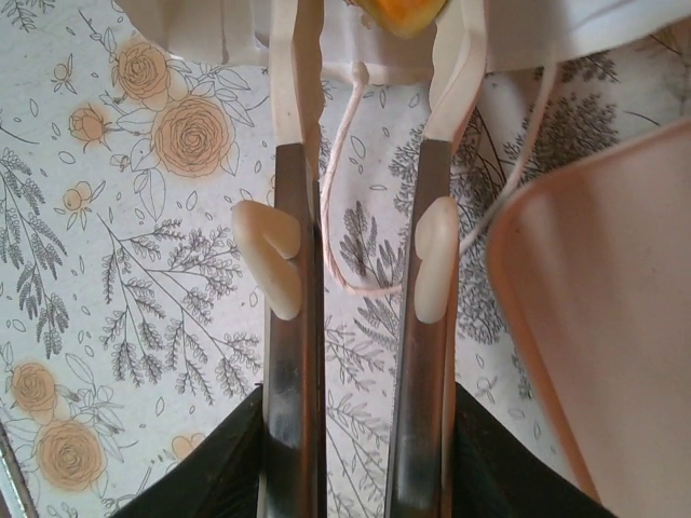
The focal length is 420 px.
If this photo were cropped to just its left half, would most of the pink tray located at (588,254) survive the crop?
No.
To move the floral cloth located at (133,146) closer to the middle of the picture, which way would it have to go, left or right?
Right.
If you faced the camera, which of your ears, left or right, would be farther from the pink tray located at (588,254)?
Right.
